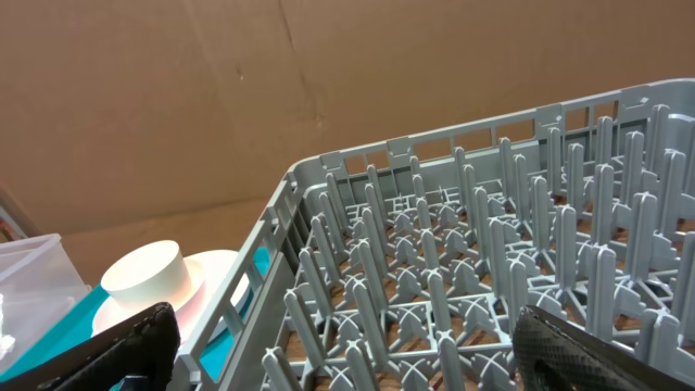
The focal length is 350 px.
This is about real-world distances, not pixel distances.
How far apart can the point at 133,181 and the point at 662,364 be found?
82.0 cm

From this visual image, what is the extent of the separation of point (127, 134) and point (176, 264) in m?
0.44

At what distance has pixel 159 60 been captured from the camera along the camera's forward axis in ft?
1.94

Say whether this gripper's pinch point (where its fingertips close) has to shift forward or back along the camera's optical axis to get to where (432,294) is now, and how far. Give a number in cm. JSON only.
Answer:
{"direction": "forward", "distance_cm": 15.5}

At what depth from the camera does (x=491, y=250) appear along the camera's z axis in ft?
0.95

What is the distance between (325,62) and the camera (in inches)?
21.72

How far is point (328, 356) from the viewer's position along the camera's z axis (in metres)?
0.29

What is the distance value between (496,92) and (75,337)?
2.188ft

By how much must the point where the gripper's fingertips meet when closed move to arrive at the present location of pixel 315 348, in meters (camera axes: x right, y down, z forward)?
(-0.023, 0.087, 0.183)

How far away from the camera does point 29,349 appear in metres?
0.41

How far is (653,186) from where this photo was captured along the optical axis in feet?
1.18

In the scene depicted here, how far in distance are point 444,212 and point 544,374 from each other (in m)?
0.35

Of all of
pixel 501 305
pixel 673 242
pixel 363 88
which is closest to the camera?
pixel 501 305

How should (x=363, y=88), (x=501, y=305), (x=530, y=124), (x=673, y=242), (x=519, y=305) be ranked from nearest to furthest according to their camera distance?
(x=519, y=305), (x=501, y=305), (x=673, y=242), (x=530, y=124), (x=363, y=88)

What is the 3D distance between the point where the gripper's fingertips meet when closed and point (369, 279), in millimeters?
217

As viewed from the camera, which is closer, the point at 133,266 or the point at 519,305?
the point at 519,305

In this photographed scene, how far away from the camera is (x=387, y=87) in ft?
1.82

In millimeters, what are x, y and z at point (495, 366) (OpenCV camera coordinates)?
(100, 114, 230)

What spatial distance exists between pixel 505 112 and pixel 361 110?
22.6cm

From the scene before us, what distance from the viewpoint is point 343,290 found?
0.38m

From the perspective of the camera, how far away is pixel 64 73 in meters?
0.63

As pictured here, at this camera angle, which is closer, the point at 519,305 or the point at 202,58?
the point at 519,305

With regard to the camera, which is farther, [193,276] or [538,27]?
[538,27]

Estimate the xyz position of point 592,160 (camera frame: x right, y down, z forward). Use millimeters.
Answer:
(301, -41, 424)

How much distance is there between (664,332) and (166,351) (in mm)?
236

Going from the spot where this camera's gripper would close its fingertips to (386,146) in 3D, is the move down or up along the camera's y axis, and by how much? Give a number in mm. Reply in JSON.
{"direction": "up", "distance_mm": 99}

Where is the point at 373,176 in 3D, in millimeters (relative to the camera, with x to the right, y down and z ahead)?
(36, -22, 447)
